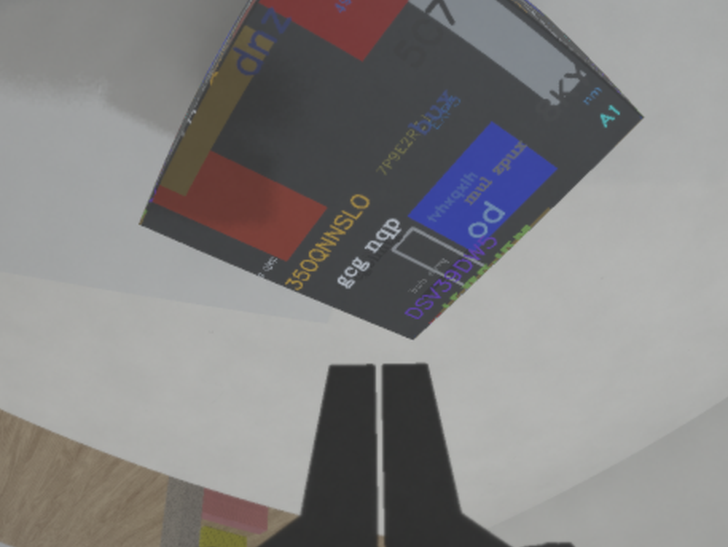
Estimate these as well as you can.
sensor-to-spot at pixel x=526, y=461 distance: 499 millimetres
camera-nearest of the spot at pixel x=230, y=48 and the spot at pixel x=617, y=220: the spot at pixel x=230, y=48
which nearer the box at x=383, y=121 vs the spot at pixel x=195, y=535: the box at x=383, y=121
the spot at pixel x=367, y=230 camera range: 173 millimetres
the spot at pixel x=526, y=461 to the spot at pixel x=153, y=476 dist: 2401 millimetres
depth of the spot at pixel x=470, y=420: 438 millimetres
the spot at pixel x=153, y=476 distance to camera: 2450 millimetres
3D dist the spot at pixel x=617, y=220 to the spot at pixel x=470, y=420: 210 millimetres
